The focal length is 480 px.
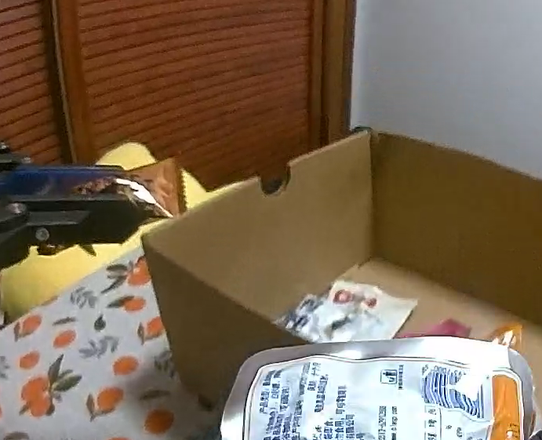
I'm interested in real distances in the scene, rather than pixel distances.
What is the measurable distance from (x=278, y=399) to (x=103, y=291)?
366mm

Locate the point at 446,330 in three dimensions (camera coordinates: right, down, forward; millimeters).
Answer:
(134, 84, 347)

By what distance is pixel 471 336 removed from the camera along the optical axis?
0.343 metres

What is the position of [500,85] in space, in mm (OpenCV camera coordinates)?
(931, -604, 1834)

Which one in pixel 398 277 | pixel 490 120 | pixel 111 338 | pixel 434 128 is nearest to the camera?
pixel 111 338

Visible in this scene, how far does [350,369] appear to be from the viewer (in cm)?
11.0

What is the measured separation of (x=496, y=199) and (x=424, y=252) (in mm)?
87

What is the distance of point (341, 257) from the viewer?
0.415m

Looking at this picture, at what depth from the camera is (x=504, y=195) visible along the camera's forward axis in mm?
337

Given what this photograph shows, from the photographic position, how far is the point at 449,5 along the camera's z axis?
185.1cm

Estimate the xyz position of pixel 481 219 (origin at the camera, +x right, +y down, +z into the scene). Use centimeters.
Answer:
(16.5, -0.4, 35.8)

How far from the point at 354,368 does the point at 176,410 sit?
23.3 cm

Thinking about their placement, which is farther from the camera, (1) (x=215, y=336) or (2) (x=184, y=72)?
(2) (x=184, y=72)

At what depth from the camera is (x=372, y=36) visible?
2.166 m

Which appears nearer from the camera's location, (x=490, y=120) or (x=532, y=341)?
(x=532, y=341)

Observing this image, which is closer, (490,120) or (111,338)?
(111,338)

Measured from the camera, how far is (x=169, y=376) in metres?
0.336

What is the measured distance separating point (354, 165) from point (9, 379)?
0.338m

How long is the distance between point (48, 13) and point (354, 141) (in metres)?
0.658

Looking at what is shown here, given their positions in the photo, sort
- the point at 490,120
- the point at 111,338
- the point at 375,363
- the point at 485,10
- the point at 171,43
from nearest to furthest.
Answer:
the point at 375,363 < the point at 111,338 < the point at 171,43 < the point at 485,10 < the point at 490,120

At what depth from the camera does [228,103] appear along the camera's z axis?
1087 mm

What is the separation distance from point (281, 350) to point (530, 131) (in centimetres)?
204.6

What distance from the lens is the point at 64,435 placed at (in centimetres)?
29.2
